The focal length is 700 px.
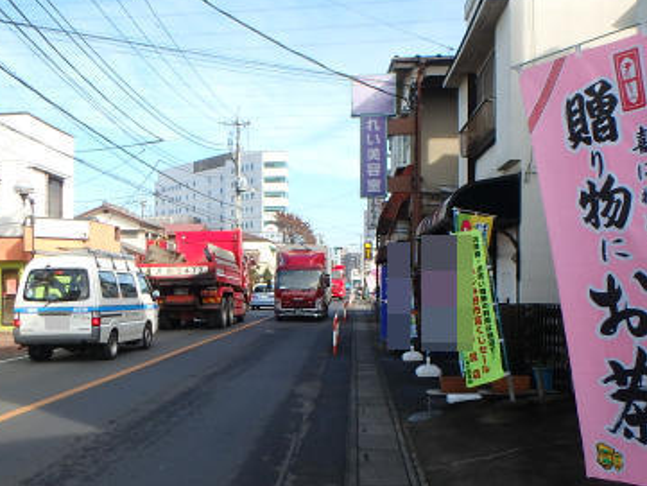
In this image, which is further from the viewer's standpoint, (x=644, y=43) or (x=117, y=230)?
(x=117, y=230)

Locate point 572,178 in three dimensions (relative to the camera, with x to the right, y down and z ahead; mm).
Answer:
(1267, -324, 3643)

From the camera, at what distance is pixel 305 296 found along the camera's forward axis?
31603 millimetres

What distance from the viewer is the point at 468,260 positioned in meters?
9.06

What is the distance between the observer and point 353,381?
12459mm

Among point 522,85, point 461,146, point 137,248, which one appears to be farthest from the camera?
point 137,248

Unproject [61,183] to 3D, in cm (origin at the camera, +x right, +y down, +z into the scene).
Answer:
(-1166, -261, 3111)

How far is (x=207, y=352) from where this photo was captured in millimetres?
16656

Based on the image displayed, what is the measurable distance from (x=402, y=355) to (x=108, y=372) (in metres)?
6.62

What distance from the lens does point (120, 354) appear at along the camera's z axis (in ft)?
53.8

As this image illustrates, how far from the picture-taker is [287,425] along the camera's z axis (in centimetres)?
840

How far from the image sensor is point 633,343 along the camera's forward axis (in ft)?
11.2

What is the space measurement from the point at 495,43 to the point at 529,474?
385 inches

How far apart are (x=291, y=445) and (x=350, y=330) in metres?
19.0

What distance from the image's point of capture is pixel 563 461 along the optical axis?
6.13 metres

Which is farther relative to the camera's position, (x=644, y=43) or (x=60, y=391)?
(x=60, y=391)

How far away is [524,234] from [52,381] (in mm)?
8256

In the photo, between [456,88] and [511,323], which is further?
[456,88]

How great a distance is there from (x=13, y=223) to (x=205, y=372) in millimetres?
14544

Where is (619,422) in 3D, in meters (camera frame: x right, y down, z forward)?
(1.48, 0.90, 3.51)

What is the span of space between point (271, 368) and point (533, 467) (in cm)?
840

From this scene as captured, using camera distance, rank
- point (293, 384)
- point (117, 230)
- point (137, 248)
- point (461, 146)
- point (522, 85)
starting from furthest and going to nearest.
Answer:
point (137, 248), point (117, 230), point (461, 146), point (293, 384), point (522, 85)

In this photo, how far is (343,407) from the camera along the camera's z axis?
9.80m
